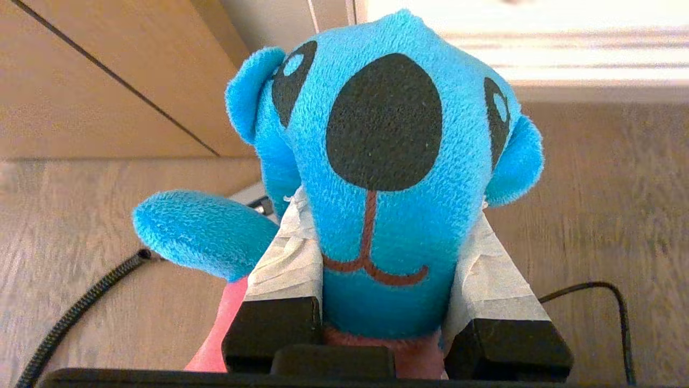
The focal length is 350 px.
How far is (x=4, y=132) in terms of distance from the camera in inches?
23.78

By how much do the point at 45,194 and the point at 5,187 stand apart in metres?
0.101

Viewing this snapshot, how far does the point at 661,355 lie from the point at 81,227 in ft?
3.578

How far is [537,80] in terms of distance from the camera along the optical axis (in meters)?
0.626

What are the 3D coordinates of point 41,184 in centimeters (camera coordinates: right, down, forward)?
(-66.0, -2.8, 75.0)

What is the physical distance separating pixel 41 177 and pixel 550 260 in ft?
3.436

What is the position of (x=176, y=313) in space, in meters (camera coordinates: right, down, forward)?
(-0.320, 0.220, 0.654)

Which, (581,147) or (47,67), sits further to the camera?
(581,147)

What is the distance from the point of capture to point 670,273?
1.927 feet

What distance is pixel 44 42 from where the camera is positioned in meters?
0.364

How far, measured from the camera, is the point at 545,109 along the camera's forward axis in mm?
672

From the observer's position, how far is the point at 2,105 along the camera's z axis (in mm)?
507

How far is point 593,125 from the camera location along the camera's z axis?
657 millimetres

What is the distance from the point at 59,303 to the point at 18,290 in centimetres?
9.9

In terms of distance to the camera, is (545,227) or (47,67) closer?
(47,67)

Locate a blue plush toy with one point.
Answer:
(384, 161)

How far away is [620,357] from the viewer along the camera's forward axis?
56.7 cm
